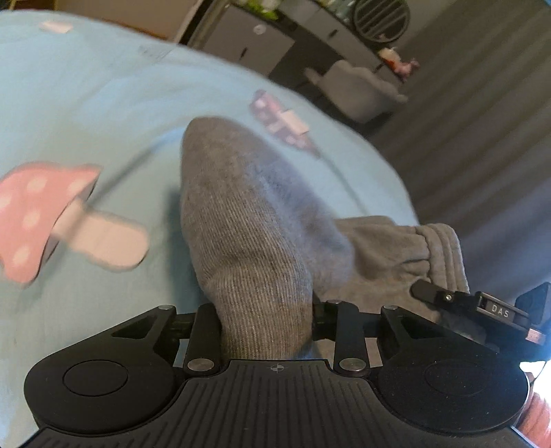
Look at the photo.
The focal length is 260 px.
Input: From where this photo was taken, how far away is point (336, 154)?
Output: around 45.1 cm
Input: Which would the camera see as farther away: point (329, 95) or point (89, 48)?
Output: point (329, 95)
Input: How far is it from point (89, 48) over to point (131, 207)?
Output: around 26.6 cm
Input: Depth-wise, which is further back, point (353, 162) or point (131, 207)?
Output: point (353, 162)
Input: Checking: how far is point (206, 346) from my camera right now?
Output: around 7.2 cm
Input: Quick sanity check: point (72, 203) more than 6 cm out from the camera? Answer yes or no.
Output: yes
